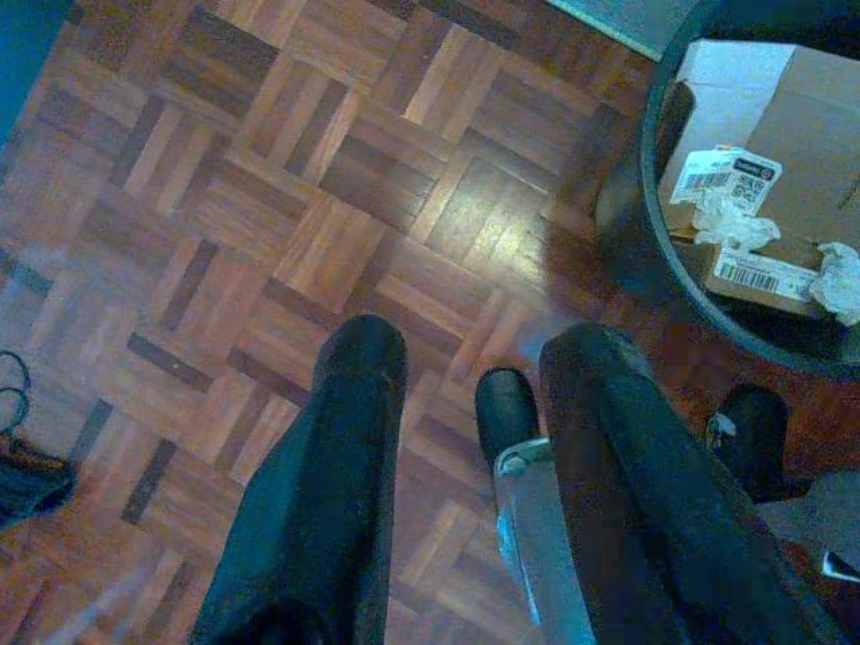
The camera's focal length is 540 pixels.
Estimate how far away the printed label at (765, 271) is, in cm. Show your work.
Real size ≈ 2.5 cm
Edge pixels: (761, 289), (769, 258)
Apparent size = √((769 - 761)² + (289 - 258)²) = 32 px
Depth = focal length × real size / apparent size = 540 × 2.5 / 32 = 42.2 cm
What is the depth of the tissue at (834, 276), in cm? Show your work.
Real size ≈ 5.7 cm
Edge pixels: (834, 242), (834, 312)
Apparent size = 312 - 242 = 70 px
Depth = focal length × real size / apparent size = 540 × 5.7 / 70 = 44.0 cm
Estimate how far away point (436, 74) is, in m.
0.61
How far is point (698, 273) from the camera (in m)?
0.43
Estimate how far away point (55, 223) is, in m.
0.66
